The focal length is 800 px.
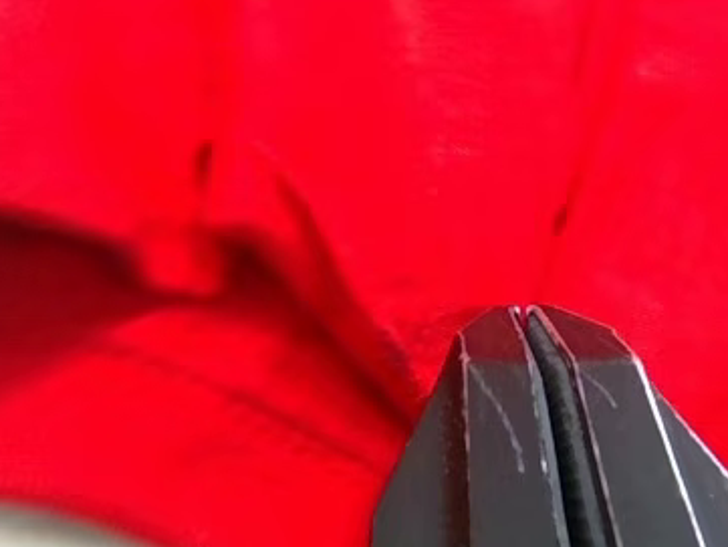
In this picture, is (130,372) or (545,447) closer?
(545,447)

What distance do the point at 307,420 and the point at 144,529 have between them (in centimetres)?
2.1

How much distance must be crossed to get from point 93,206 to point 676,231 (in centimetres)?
7.3

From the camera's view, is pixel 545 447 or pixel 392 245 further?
pixel 392 245

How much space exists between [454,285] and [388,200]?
13 mm

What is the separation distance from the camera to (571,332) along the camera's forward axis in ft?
0.254

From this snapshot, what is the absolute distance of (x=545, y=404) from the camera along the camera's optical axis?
7.0 cm

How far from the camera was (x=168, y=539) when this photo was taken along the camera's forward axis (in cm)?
8.6

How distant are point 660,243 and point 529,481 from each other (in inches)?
2.08

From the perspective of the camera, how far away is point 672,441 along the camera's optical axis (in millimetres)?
65

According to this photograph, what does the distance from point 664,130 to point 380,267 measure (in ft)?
0.161

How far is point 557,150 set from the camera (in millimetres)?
107

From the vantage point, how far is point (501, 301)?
96 mm

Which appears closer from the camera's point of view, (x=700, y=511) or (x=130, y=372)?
(x=700, y=511)

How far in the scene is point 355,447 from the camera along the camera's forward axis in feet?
0.301

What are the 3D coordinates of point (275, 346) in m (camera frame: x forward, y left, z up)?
(0.096, 0.010, -0.009)

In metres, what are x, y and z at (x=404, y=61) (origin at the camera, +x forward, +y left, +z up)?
(0.103, -0.005, 0.028)

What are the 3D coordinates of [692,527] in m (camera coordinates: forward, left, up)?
(0.058, -0.025, -0.019)

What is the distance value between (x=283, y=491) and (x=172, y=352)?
2.1cm

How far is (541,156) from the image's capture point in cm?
10.6

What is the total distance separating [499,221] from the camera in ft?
0.328
